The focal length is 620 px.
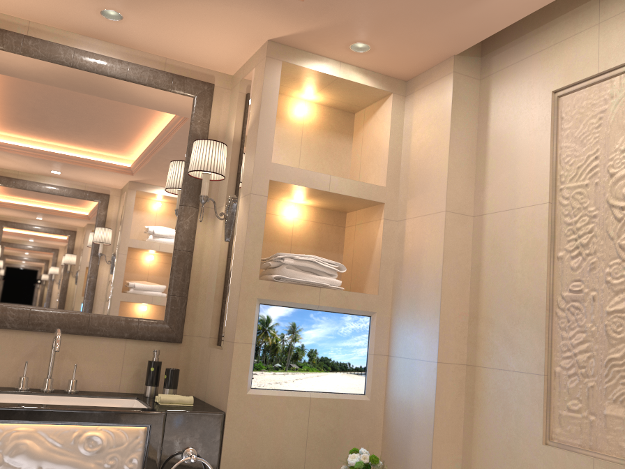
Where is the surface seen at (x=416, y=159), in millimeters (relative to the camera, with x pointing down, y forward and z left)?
(-356, 2942, -491)

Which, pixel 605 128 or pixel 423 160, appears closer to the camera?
pixel 605 128

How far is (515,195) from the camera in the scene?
8.30ft

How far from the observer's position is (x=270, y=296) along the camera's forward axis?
2.68m

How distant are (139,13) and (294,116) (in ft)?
3.09

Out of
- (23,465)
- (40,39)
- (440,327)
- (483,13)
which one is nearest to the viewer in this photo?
(23,465)

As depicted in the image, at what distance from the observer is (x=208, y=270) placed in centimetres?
308

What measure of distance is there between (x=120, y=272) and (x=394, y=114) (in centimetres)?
153

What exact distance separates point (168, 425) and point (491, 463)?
1.27m

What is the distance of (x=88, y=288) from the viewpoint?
2801 mm

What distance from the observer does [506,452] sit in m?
2.37

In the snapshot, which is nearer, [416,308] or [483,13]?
[483,13]

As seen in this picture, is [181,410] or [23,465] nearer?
[23,465]

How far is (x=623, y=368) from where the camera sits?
2014 millimetres

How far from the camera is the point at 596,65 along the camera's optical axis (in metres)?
2.26

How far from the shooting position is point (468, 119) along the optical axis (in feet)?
9.14

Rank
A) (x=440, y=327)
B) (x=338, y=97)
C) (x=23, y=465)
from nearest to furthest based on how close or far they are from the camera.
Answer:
(x=23, y=465) → (x=440, y=327) → (x=338, y=97)

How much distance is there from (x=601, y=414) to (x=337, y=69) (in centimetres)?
184

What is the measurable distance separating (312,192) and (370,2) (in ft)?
2.96

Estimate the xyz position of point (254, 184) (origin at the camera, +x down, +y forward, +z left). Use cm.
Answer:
(-22, 270, 26)

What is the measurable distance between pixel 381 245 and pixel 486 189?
56cm

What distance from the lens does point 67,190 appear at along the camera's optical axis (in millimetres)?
2800

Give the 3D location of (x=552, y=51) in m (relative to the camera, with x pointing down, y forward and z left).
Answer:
(-0.73, 2.46, -0.95)
